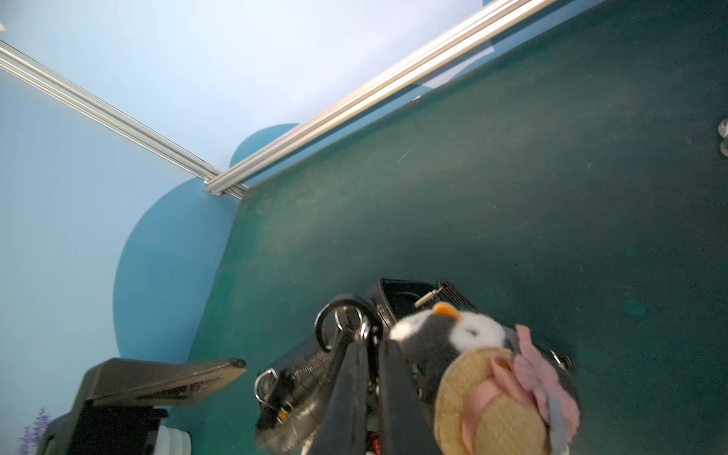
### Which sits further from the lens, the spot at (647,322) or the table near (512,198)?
the table near (512,198)

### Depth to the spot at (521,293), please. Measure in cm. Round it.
around 27cm

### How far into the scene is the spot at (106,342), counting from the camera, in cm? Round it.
around 52cm

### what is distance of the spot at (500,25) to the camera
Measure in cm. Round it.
around 38cm

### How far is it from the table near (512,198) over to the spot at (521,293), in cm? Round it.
around 11cm

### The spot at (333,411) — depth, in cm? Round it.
around 7cm

